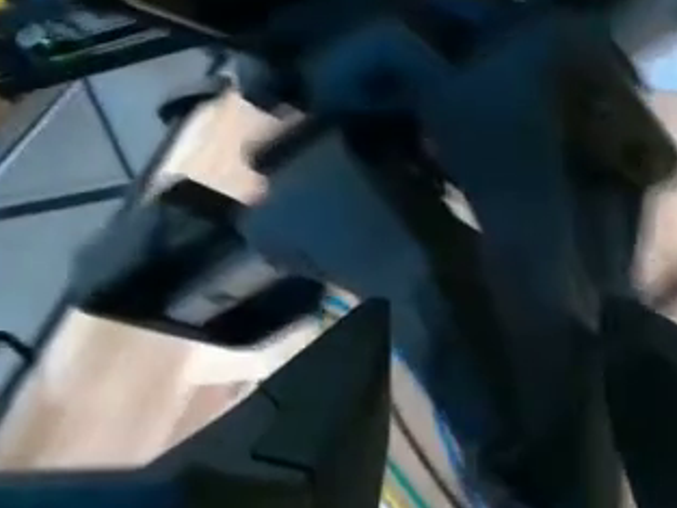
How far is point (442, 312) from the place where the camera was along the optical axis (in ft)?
0.354

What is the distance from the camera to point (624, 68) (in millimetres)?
108

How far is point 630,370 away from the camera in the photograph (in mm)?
90

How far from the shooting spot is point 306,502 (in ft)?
0.191

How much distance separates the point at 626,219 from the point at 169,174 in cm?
41.1

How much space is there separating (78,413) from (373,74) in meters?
0.284

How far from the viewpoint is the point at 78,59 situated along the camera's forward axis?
70.2 centimetres

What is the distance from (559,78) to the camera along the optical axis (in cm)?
9.9

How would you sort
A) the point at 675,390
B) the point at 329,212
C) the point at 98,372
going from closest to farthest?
the point at 675,390, the point at 329,212, the point at 98,372

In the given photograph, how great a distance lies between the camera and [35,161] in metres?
2.635

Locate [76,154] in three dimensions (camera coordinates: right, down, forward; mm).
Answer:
(-881, -345, 2532)

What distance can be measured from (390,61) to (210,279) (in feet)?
0.228

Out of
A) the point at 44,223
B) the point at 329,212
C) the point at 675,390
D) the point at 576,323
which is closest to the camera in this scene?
the point at 675,390

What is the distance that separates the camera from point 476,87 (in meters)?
0.104

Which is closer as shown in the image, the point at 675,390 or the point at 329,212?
the point at 675,390

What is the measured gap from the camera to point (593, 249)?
104 mm

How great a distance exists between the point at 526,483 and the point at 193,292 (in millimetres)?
93

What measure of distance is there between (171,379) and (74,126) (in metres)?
2.623

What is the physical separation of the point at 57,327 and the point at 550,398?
36.0 cm

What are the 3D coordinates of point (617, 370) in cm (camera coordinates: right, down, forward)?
(3.9, 1.6, 9.4)

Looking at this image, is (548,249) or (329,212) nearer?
(548,249)

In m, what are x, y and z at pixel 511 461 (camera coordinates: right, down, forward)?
(0.025, 0.030, 0.098)

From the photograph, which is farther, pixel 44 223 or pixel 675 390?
pixel 44 223
